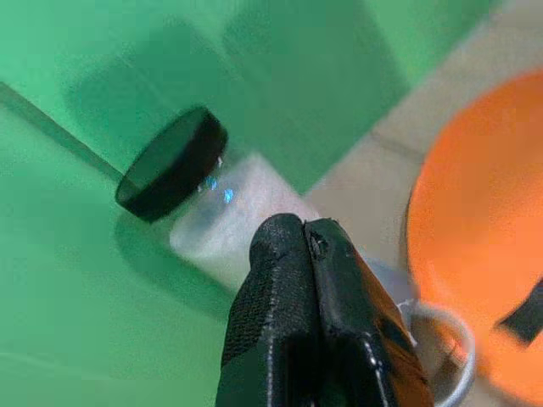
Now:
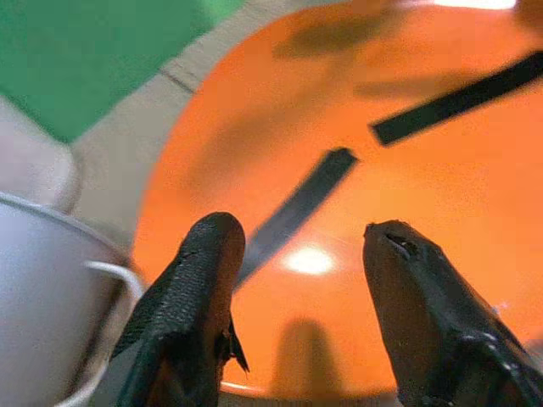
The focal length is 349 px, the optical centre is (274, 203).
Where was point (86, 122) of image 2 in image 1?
[312, 181]
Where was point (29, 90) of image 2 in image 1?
[279, 161]
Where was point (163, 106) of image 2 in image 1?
[383, 165]
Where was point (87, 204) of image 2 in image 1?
hidden
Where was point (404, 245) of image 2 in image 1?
on the gripper
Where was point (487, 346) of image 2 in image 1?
on the gripper
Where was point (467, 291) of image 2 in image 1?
on the gripper
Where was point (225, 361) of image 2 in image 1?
on the gripper
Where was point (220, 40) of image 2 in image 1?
[424, 103]
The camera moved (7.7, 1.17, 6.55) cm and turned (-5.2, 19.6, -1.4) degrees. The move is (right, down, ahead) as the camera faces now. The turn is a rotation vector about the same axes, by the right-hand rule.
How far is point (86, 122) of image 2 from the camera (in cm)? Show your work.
In image 1: (312, 181)
Lens distortion: small
Without the rotation = (312, 181) rotated by (5.2, -19.6, 1.4) degrees = (192, 147)
Parallax in x = 192 - 86 = 106 px
Pixels from centre = 192 - 274 = -82 px
Depth = (focal length * move right - pixels from centre * move ahead) / parallax = (349 * 7.7 - (-82) * 6.55) / 106 = (2687.3 - (-537.1)) / 106 = 3224.4 / 106 = 30.4 cm
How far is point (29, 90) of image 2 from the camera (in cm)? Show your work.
In image 1: (279, 161)
Lens distortion: small
Without the rotation = (279, 161) rotated by (5.2, -19.6, 1.4) degrees = (156, 123)
Parallax in x = 156 - 29 = 127 px
Pixels from centre = 156 - 274 = -118 px
Depth = (focal length * move right - pixels from centre * move ahead) / parallax = (349 * 7.7 - (-118) * 6.55) / 127 = (2687.3 - (-772.9)) / 127 = 3460.2 / 127 = 27.2 cm
